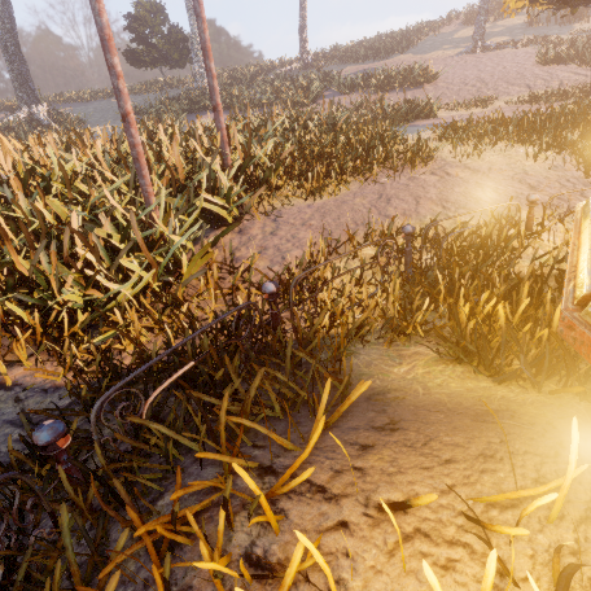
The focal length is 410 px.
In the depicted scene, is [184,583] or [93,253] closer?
[184,583]

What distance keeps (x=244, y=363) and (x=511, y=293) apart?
9.40 feet

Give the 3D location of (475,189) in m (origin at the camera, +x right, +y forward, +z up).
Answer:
(2.89, 6.60, 1.69)

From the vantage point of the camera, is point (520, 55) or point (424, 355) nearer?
point (424, 355)

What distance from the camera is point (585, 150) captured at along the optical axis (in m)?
7.87

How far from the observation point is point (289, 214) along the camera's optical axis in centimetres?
666

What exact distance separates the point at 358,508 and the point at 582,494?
0.87m

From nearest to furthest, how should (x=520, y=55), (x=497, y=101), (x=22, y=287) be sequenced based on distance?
(x=22, y=287) → (x=497, y=101) → (x=520, y=55)

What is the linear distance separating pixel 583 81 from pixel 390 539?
21.3m

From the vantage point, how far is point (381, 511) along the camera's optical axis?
64.5 inches

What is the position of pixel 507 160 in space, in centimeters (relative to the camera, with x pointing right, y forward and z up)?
(405, 785, 258)

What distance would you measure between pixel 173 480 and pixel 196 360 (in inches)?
36.1

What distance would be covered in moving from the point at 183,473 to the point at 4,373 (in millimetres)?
2792

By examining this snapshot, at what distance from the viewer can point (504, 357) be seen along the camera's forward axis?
2876mm

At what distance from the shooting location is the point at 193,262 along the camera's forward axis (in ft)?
16.4

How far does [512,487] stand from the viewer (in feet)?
5.37

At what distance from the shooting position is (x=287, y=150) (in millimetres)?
7747

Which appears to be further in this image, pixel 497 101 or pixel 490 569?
pixel 497 101

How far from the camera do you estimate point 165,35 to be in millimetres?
31526

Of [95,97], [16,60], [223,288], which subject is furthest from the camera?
[95,97]

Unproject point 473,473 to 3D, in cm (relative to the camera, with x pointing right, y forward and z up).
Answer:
(76, 173, -76)

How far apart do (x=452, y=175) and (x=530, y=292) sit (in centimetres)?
382

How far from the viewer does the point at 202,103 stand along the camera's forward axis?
2597 cm
